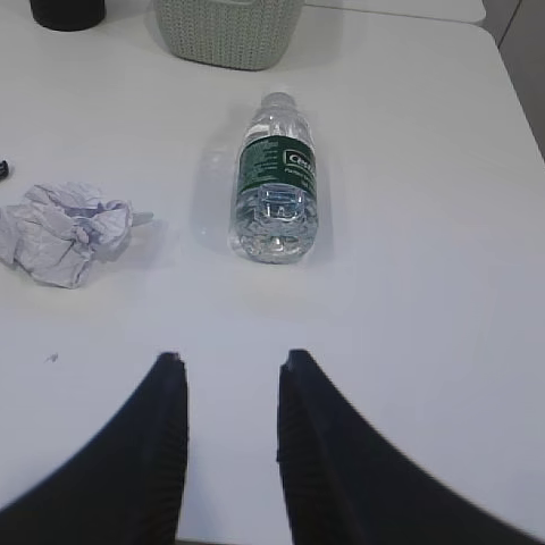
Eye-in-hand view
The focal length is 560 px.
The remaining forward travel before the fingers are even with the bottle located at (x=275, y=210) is 26.4 cm.
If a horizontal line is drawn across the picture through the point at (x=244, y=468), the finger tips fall above it.
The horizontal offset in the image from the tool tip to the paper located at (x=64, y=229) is 10.5 cm left.
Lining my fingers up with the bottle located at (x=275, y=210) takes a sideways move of 3.5 cm right.
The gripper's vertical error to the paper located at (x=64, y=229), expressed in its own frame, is 6.6 cm down.
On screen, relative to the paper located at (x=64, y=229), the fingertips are lower.
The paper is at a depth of 36.6 cm.
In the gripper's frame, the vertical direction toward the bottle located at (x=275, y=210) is down.
